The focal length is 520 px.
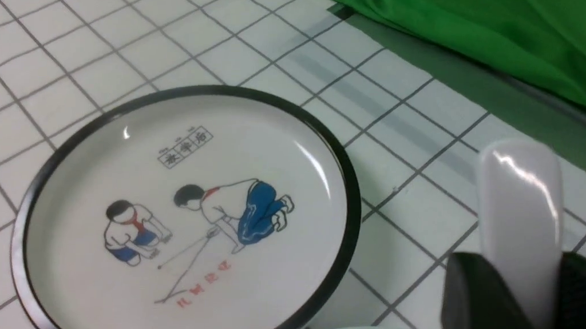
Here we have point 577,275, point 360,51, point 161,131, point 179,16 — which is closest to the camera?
point 577,275

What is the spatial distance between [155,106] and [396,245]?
181 mm

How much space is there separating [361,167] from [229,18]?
188mm

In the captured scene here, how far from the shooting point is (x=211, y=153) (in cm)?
34.1

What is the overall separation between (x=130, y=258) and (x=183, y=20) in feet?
0.731

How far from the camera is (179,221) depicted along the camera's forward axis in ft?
1.023

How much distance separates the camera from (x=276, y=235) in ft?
0.990

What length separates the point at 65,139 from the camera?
1.190ft

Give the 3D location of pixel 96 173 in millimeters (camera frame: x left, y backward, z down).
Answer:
(122, -333, 5)

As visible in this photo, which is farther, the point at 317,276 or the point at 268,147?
the point at 268,147

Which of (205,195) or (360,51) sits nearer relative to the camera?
(205,195)

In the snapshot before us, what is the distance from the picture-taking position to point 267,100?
0.347 m

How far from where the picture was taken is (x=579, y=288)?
90 mm

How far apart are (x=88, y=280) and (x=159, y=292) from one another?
40 millimetres

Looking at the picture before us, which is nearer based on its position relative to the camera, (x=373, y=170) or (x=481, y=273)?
(x=481, y=273)

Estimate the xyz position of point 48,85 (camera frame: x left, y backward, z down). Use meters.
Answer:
(0.180, -0.396, -0.059)

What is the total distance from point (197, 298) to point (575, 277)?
0.220m

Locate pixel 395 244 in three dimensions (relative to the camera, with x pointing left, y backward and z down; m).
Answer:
(-0.060, -0.301, 0.047)

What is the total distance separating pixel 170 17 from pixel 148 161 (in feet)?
0.518

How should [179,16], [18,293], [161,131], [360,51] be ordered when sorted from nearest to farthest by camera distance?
[18,293] < [161,131] < [360,51] < [179,16]

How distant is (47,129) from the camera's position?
36.9 cm

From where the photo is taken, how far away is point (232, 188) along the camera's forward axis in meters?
0.324

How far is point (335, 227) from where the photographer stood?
29.3 cm
